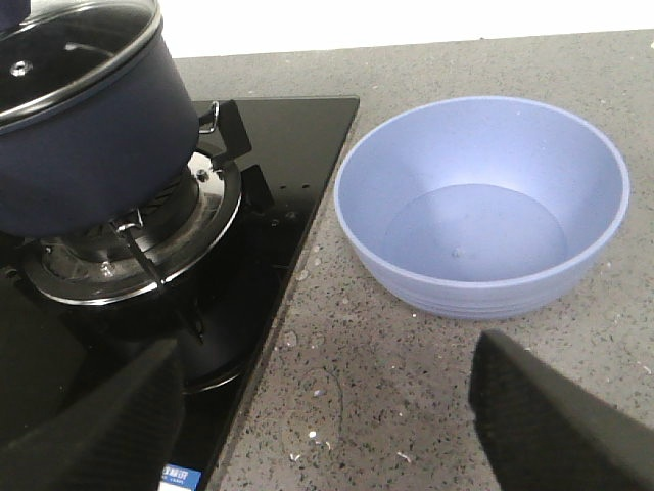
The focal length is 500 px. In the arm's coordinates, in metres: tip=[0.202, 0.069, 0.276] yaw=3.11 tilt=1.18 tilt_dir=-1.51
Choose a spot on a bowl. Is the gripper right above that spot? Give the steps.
Bowl: pixel (480, 205)
Going straight down, the gripper lands: below the picture
Offset right in the picture ≈ 0.073 m
Offset up in the picture ≈ 0.183 m
Picture right, in the arm's axes = (cos(yaw), sin(yaw)) = (cos(3.11), sin(3.11)) = (-1.000, 0.032)
Picture up, in the arm's axes = (-sin(yaw), cos(yaw)) = (-0.032, -1.000)
Move = offset right × picture right + offset up × picture up = 0.073 × (-1.000, 0.032) + 0.183 × (-0.032, -1.000) = (-0.079, -0.181) m
New position = tip + move = (0.202, 0.069) + (-0.079, -0.181) = (0.123, -0.112) m
Length of the move = √((-0.079)² + (-0.181)²) = 0.197 m
Lined up (within 0.02 m)? 0.197 ≥ 0.02, so no
